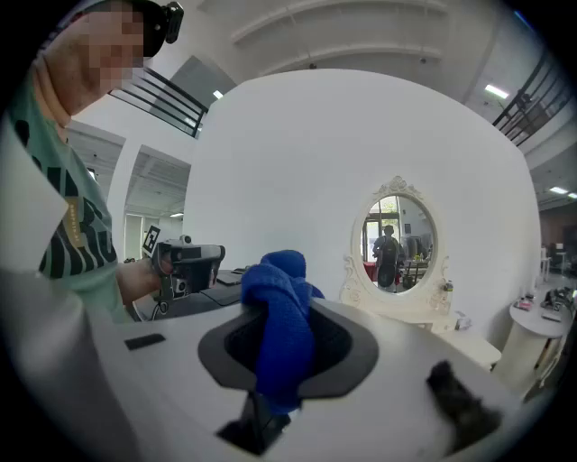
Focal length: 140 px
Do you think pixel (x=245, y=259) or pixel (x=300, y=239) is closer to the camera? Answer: pixel (x=300, y=239)
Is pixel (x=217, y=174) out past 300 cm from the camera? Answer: nope
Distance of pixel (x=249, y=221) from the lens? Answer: 107.8 cm
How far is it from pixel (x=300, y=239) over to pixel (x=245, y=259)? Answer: 49.3 cm
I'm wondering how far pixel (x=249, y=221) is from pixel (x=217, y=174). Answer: 77.8 cm
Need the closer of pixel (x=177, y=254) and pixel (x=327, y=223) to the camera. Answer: pixel (x=177, y=254)
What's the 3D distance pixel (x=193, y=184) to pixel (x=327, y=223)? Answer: 183.8 cm
